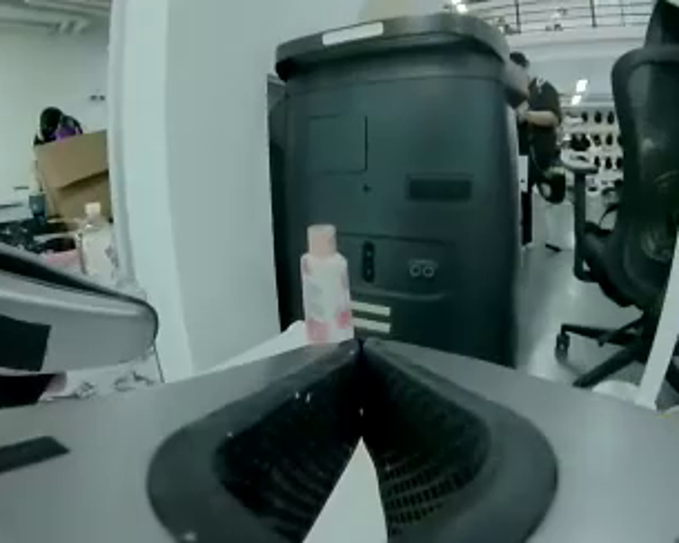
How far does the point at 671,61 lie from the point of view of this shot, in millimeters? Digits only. 432
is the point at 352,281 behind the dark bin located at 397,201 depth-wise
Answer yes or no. Yes
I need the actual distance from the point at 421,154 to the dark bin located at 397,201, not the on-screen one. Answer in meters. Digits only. 0.105
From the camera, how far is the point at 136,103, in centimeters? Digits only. 54.8
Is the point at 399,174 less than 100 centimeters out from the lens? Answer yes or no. Yes
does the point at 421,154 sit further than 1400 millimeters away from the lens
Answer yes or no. No
